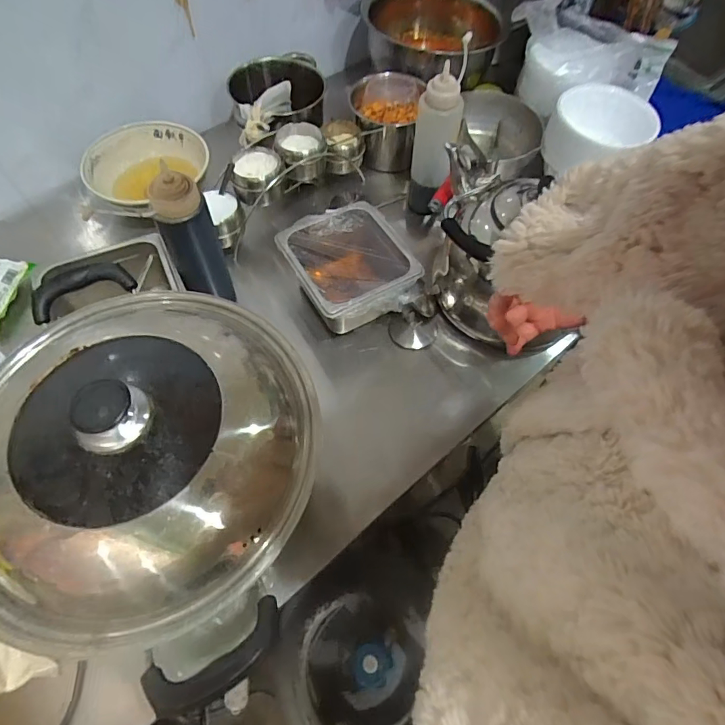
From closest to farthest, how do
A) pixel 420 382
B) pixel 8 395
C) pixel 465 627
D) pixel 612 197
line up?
1. pixel 612 197
2. pixel 465 627
3. pixel 8 395
4. pixel 420 382

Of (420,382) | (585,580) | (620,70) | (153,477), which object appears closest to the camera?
(585,580)

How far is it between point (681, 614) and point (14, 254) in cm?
103.1

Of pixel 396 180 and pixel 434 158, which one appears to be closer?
pixel 434 158

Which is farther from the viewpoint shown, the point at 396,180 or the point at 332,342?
the point at 396,180

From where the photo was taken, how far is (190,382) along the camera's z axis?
0.385 m

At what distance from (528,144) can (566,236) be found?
2.555 feet

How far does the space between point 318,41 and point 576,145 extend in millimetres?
585

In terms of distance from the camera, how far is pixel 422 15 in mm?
985

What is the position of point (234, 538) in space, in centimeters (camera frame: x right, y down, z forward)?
(-10.5, 14.4, 38.9)

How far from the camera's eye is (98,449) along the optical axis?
1.153 feet

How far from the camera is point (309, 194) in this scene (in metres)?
0.835

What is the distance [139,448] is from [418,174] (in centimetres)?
60.3

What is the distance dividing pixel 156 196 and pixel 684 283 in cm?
53.5

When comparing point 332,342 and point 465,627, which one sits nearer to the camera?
point 465,627

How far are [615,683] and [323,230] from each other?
61.7cm

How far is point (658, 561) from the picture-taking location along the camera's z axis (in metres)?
0.181

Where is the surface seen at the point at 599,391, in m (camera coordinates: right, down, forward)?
(0.071, 0.008, 0.138)

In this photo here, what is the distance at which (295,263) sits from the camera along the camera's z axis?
65.9 cm

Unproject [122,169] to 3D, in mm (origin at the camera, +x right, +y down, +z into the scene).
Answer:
(-441, -356, 844)

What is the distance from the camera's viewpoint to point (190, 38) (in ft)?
3.042

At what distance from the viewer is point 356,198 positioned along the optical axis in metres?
0.861

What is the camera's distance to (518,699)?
18.7 cm
